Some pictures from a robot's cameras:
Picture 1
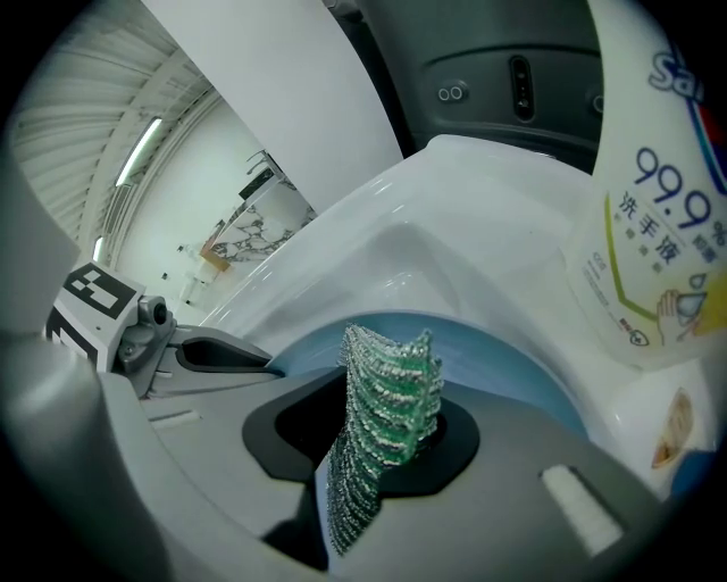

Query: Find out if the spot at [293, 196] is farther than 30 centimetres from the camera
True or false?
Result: true
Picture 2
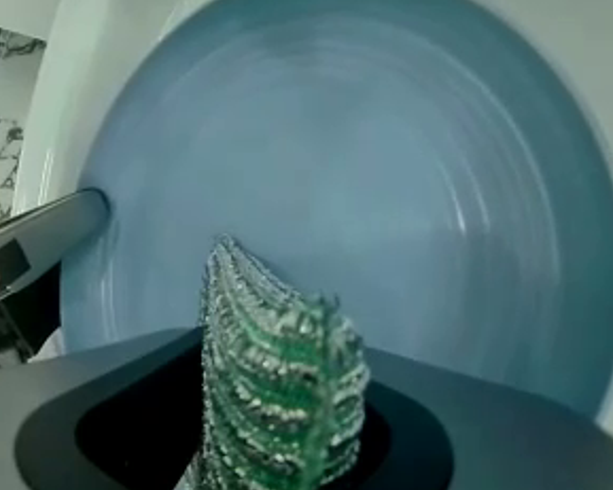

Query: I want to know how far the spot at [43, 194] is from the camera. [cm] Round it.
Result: Roughly 20 centimetres from the viewpoint.
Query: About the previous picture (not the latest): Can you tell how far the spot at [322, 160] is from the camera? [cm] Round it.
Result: About 29 centimetres.
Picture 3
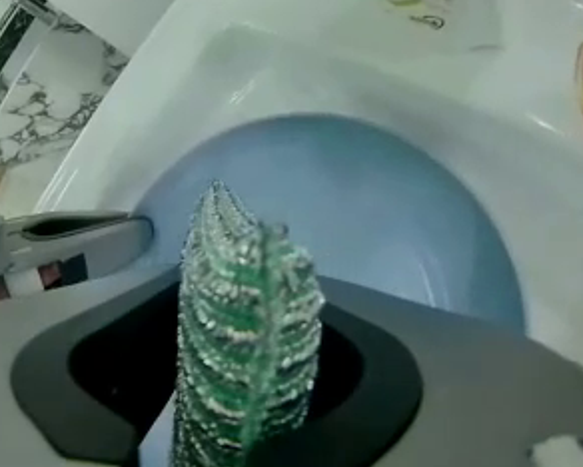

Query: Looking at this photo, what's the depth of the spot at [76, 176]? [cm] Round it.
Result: Roughly 24 centimetres from the viewpoint.
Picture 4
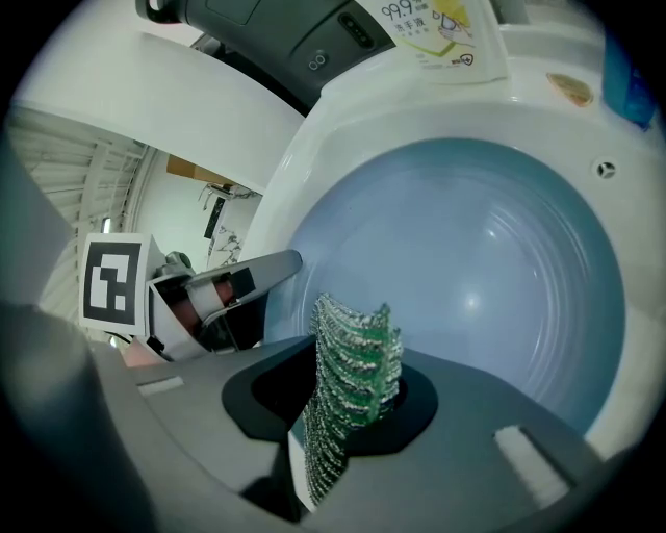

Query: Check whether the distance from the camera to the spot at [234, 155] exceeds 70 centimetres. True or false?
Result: false
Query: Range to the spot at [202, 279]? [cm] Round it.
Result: Somewhere near 9 centimetres.
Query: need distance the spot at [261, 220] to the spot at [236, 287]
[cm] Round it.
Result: Roughly 14 centimetres.
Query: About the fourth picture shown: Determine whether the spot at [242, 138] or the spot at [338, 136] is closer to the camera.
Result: Pretty sure it's the spot at [338, 136].
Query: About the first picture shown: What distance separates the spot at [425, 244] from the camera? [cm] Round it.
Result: Estimated at 14 centimetres.
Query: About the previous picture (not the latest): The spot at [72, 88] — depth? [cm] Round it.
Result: It's 54 centimetres away.
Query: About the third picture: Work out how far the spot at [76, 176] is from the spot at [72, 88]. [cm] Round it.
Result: I'd say 52 centimetres.
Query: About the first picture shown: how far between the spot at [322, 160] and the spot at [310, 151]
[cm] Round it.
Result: Best guess: 3 centimetres.
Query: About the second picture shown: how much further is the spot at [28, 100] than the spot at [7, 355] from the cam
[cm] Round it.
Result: by 33 centimetres
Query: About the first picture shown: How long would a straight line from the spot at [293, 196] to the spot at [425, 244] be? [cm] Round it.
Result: It's about 59 centimetres.
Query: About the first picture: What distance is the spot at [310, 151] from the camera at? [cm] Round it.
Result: Close to 27 centimetres.
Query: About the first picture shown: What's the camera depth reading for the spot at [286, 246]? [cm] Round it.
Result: It's 18 centimetres away.
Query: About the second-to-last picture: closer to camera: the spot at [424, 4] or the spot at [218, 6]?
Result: It looks like the spot at [424, 4] is nearer.
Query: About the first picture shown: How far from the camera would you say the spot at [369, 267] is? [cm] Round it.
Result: About 16 centimetres from the camera.
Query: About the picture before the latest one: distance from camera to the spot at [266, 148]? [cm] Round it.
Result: It's roughly 20 centimetres from the lens.
